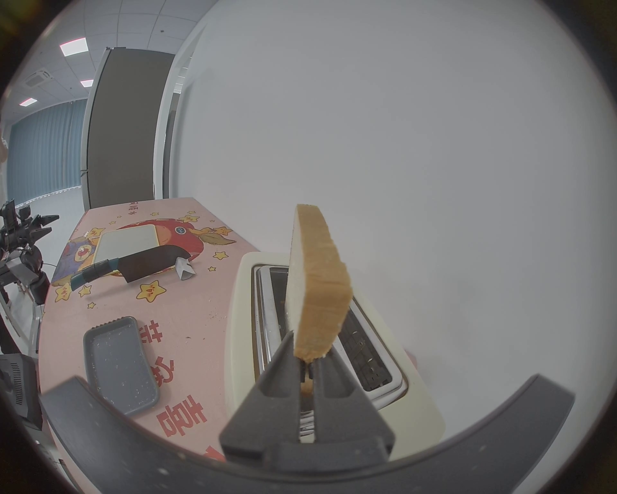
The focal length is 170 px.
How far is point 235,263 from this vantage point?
0.400 metres

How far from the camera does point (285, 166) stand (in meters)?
0.361

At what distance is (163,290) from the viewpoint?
25.8 centimetres

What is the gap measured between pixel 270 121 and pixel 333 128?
0.644ft

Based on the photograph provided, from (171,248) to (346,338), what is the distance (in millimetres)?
379

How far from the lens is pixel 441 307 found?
8.56 inches

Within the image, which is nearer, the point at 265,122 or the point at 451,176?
the point at 451,176

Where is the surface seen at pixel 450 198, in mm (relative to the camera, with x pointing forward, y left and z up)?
(190, -204, 69)

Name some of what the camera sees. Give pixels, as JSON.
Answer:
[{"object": "bread", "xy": [316, 283]}]

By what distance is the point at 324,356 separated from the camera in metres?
0.065

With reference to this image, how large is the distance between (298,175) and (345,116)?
0.501ft

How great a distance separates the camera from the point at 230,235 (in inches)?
20.67

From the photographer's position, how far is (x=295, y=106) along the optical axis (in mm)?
312

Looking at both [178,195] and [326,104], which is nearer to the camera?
[326,104]

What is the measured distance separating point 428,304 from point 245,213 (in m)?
0.512

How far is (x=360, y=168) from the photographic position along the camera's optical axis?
10.36 inches

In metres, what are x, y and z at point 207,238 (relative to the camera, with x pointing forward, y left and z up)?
(0.471, 0.313, 0.027)

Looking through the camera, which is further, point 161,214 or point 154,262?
point 161,214
